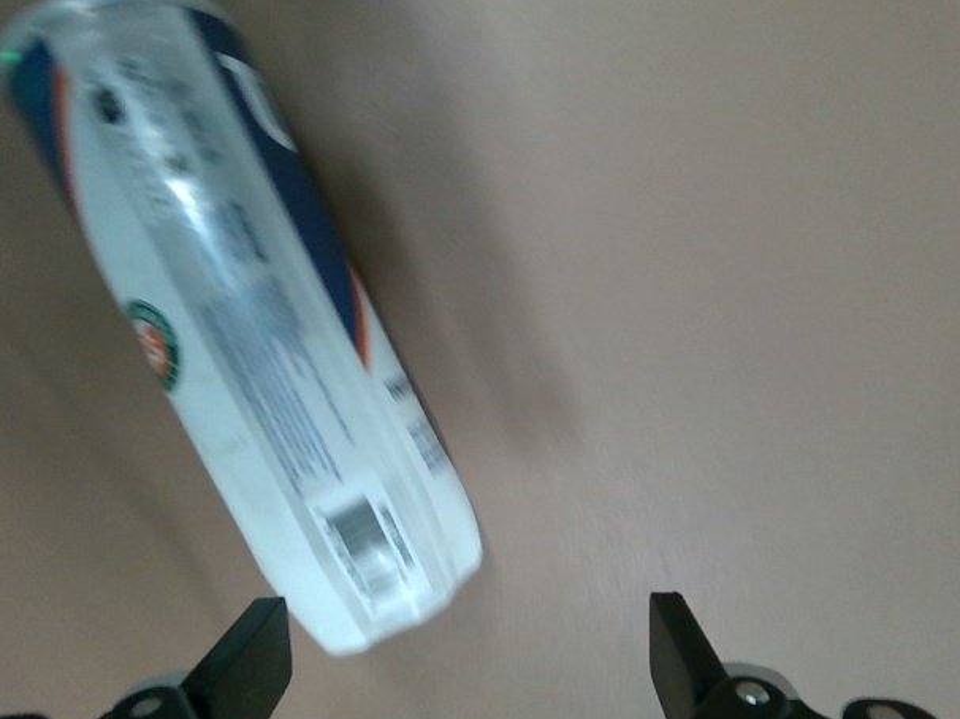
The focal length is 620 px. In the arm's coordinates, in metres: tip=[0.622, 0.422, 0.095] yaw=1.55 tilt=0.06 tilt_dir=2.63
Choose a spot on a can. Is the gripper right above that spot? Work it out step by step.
Can: at (143, 100)
Where the gripper would land: (475, 526)
Gap right in the image ≈ -0.090 m
Gap up in the image ≈ 0.139 m
Image right, in the arm's axes = (cos(yaw), sin(yaw)) = (cos(1.55), sin(1.55)) = (0.021, 1.000)
Image up, in the arm's axes = (-sin(yaw), cos(yaw)) = (-1.000, 0.021)
Move = gap right * image right + gap up * image up = -0.090 * (0.021, 1.000) + 0.139 * (-1.000, 0.021) = (-0.141, -0.087) m
Goal = tip + move = (0.622, 0.422) + (-0.141, -0.087) = (0.481, 0.335) m
Distance to move = sqrt((-0.141)^2 + (-0.087)^2) = 0.166 m
Lined up (within 0.02 m)? 0.166 >= 0.02, so no
